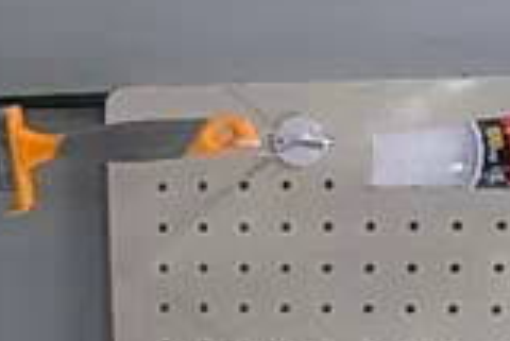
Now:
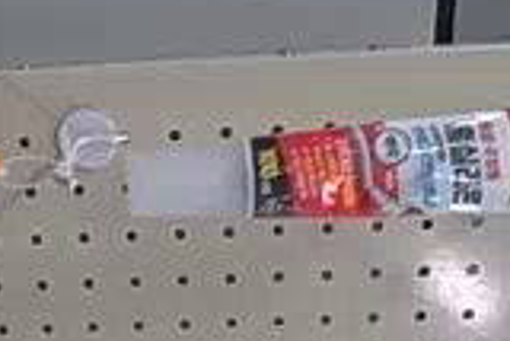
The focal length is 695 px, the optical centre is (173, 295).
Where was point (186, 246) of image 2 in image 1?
[375, 237]
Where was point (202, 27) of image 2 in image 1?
[393, 59]
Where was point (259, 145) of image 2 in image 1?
[485, 122]
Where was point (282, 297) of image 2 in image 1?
[457, 288]
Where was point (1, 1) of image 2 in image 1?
[228, 35]
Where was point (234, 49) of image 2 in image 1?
[419, 78]
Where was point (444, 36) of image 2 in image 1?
out of view
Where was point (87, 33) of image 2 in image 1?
[296, 62]
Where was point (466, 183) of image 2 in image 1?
out of view
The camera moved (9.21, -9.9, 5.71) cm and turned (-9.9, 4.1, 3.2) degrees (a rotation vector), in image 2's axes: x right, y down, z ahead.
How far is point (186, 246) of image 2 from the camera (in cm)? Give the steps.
Same point in image 1: (375, 237)
Lens distortion: small
Without the rotation = (375, 237) rotated by (9.9, -4.1, -3.2) degrees = (320, 105)
Shift in y = 105 - 246 = -141 px
Pixels from centre = 105 - 295 = -190 px
Depth = (focal length · move down - pixels from centre · move ahead) / shift = (695 · (-9.9) - (-190) · 5.71) / (-141) = (-6880.5 - (-1084.9)) / (-141) = -5795.6 / (-141) = 41.1 cm
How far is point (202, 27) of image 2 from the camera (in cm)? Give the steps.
Same point in image 1: (393, 59)
Lens distortion: small
Without the rotation = (393, 59) rotated by (9.9, -4.1, -3.2) degrees = (337, -90)
Shift in x = 337 - 202 = 135 px
Pixels from centre = 337 - 173 = 164 px
Depth = (focal length · move right - pixels from centre · move ahead) / shift = (695 · 9.21 - 164 · 5.71) / 135 = (6400.95 - 936.44) / 135 = 5464.51 / 135 = 40.5 cm
